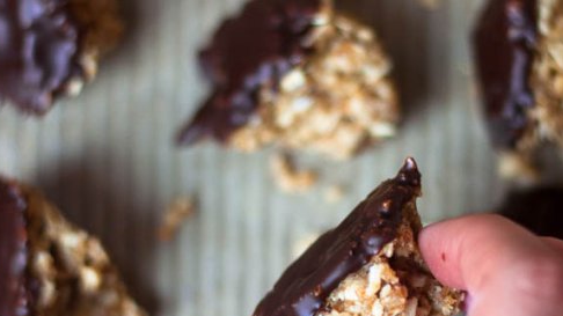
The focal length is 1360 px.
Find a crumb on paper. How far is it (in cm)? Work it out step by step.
Location: (291, 175)
Edges: (270, 161), (313, 186)
Span in the image = sqrt((313 - 270)^2 + (186 - 161)^2) = 50 px
Actual span ≈ 1.1 cm
Depth = focal length * actual span / span in the image = 1360 * 1.1 / 50 = 29.9 cm
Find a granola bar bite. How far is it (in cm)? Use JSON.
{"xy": [360, 309], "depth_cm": 20.3}
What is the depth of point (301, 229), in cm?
29.0
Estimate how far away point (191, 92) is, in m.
0.29
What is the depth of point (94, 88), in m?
0.30
